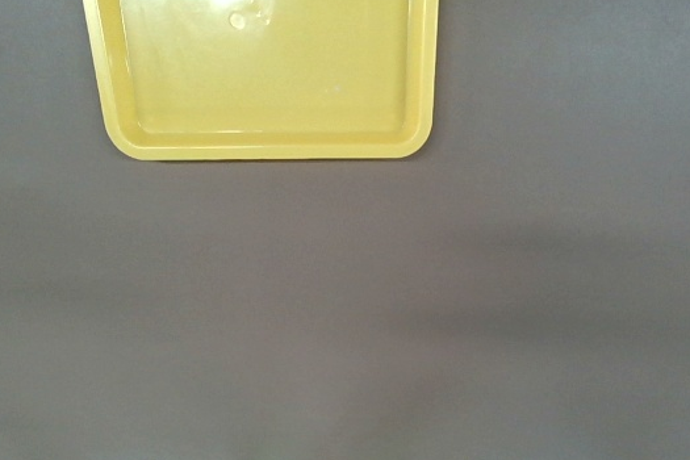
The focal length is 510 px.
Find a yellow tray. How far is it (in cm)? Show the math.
Location: (221, 65)
Endpoints: (95, 66), (434, 66)
Apparent span = 434 - 95 = 339 px
Real span ≈ 33.5 cm
Distance = focal length × real span / apparent span = 510 × 33.5 / 339 = 50.4 cm
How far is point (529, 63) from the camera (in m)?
0.525
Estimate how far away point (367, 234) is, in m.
0.592
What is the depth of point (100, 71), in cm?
49.7
